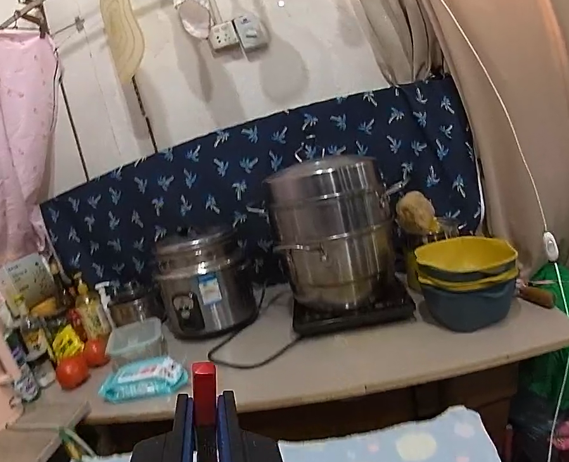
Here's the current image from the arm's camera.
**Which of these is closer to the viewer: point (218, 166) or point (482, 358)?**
Point (482, 358).

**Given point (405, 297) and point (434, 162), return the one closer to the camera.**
Point (405, 297).

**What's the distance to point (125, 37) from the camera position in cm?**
Around 99.0 centimetres.

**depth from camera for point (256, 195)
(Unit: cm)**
Around 118.6 centimetres.

